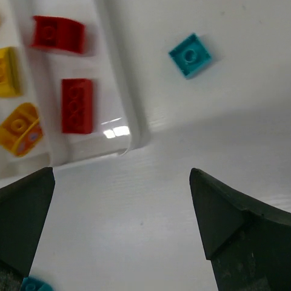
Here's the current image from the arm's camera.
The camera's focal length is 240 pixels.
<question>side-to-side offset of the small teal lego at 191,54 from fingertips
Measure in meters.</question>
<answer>0.067 m right</answer>
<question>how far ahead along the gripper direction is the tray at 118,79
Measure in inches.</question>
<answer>around 6.3 in</answer>
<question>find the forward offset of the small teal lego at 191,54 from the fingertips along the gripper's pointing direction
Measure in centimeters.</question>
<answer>around 14.4 cm</answer>
